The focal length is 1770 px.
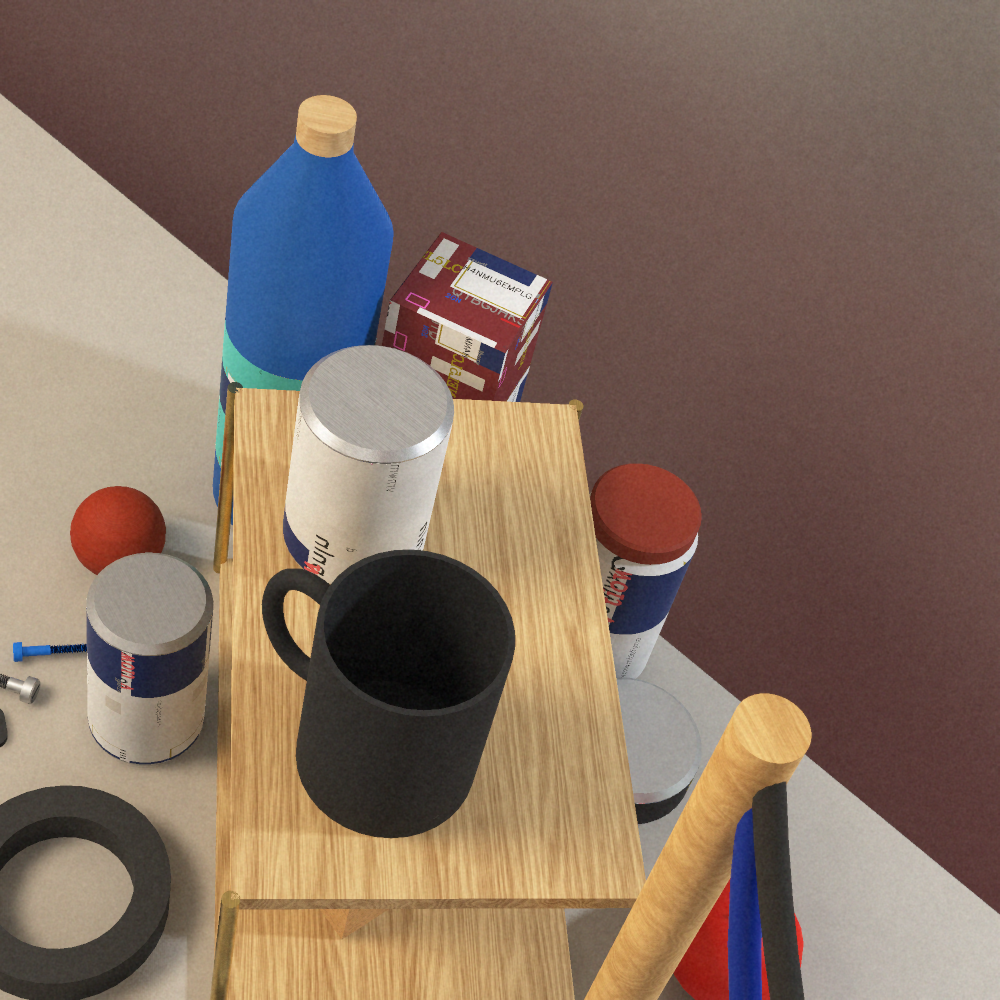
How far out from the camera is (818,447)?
4.553 ft

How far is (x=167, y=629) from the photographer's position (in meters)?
0.926

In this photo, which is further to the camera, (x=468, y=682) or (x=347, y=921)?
(x=347, y=921)

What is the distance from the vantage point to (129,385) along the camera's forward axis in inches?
46.59

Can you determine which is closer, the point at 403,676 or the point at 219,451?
the point at 403,676

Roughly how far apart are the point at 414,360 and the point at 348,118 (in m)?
0.144

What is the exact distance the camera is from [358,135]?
1.573 meters

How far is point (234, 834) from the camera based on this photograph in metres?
0.809

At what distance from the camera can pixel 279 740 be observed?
0.843m

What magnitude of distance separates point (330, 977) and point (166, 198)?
1.097 metres

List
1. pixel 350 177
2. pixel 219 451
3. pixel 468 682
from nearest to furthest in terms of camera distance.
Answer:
pixel 468 682
pixel 350 177
pixel 219 451

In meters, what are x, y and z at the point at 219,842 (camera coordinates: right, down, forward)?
(-0.155, 0.189, 0.979)

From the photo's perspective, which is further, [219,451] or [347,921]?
[219,451]

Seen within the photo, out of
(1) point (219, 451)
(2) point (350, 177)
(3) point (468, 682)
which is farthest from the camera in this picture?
(1) point (219, 451)

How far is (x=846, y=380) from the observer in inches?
52.38

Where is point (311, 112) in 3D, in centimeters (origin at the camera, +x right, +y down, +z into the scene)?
(-9.7, -19.9, 91.1)

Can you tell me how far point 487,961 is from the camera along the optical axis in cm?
96.2

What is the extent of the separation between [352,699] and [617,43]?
720mm

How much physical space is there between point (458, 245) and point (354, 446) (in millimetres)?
243

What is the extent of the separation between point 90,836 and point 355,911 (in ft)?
0.513

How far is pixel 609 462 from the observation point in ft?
5.168

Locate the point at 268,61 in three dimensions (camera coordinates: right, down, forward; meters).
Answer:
(-0.209, -0.397, 1.605)

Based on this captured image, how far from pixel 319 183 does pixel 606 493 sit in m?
0.236
